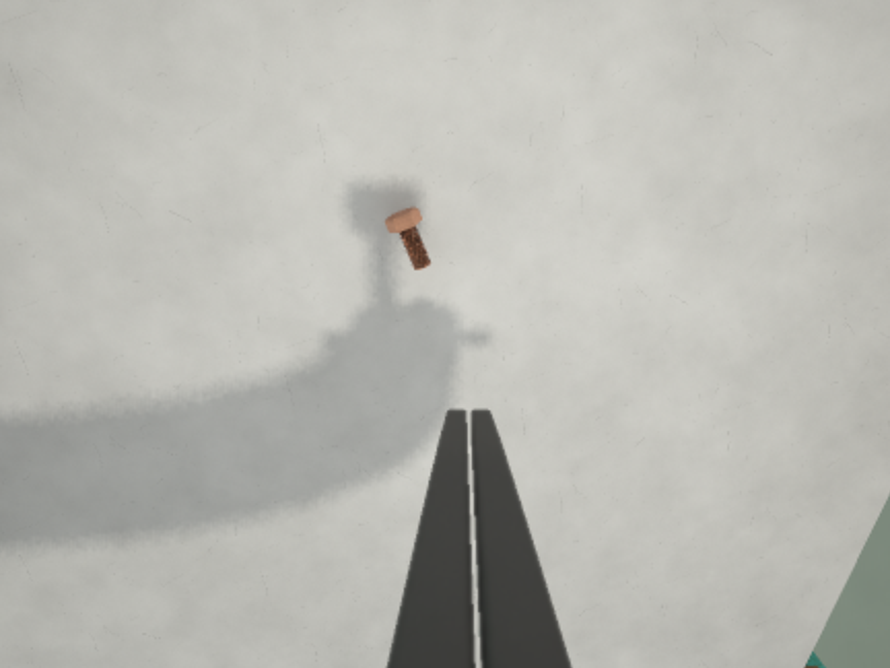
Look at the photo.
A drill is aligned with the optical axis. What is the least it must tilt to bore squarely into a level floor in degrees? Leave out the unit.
23
